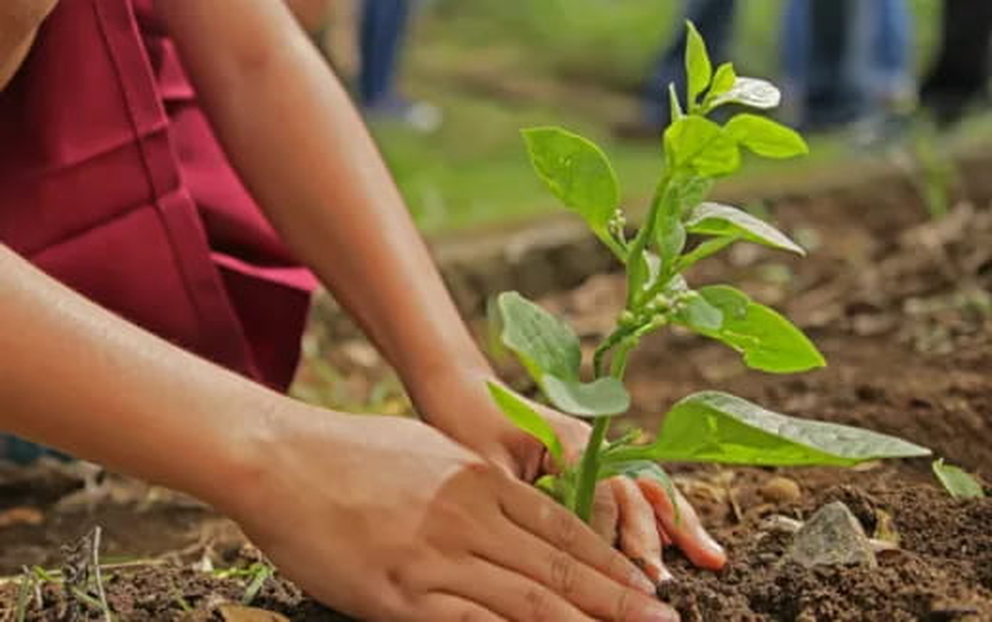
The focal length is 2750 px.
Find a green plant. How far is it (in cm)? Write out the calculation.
Location: (672, 304)
Endpoints: (668, 483), (691, 25)
Size in pixels = √((691 - 668)² + (483 - 25)²) = 459 px
Physical size ≈ 21.4 cm
Depth = focal length × physical size / size in pixels = 2750 × 21.4 / 459 = 128.2 cm
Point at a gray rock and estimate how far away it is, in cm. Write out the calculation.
Location: (832, 540)
Endpoints: (792, 540), (870, 542)
Size in pixels = √((870 - 792)² + (542 - 540)²) = 78 px
Physical size ≈ 3.9 cm
Depth = focal length × physical size / size in pixels = 2750 × 3.9 / 78 = 137.5 cm
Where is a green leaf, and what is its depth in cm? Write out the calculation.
Location: (765, 437)
Endpoints: (662, 426), (930, 453)
Size in pixels = √((930 - 662)² + (453 - 426)²) = 269 px
Physical size ≈ 12.3 cm
Depth = focal length × physical size / size in pixels = 2750 × 12.3 / 269 = 125.7 cm
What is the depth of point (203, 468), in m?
1.280
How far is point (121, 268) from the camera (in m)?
1.726
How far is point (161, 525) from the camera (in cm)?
175.9
